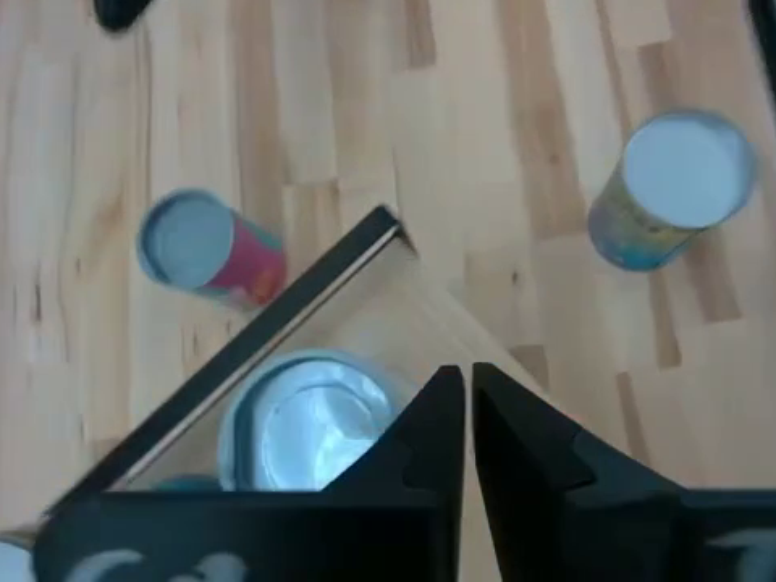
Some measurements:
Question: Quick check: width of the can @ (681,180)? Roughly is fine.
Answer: The can @ (681,180) is roughly 61mm across.

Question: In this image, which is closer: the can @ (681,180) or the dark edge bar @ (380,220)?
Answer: Looking at the can @ (681,180) and the dark edge bar @ (380,220), what sits nearer the lens is the dark edge bar.

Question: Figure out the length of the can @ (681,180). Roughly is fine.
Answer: Lengthwise, the can @ (681,180) comes in at around 109mm.

